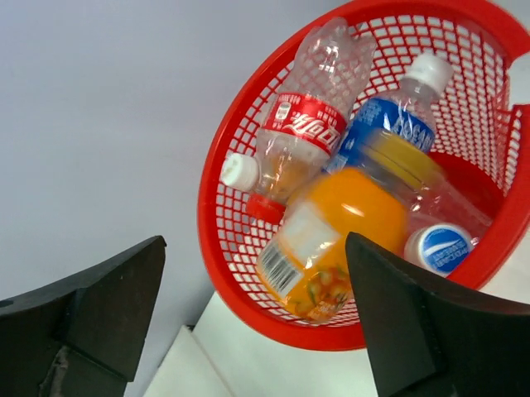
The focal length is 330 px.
To push the blue-label bottle at (387,115) away from the red-label bottle at (304,124), which side of the blue-label bottle at (387,115) does my hand go on, left or right, from the camera's view? Answer: Left.
To avoid crossing, the arm entering from the image's left edge should take which object, the blue-label bottle at (387,115) or the red-label bottle at (304,124)? Answer: The red-label bottle.
Moving your eyes upward from the bottom of the picture, which do you hit first: the orange bottle at (331,235) or the red-label bottle at (304,124)? Answer: The orange bottle.
In OpenGL-style texture coordinates with v = 0 at the bottom of the image, which has the greater v, the blue-label bottle at (387,115) or the orange bottle at (331,235)? Answer: The blue-label bottle.
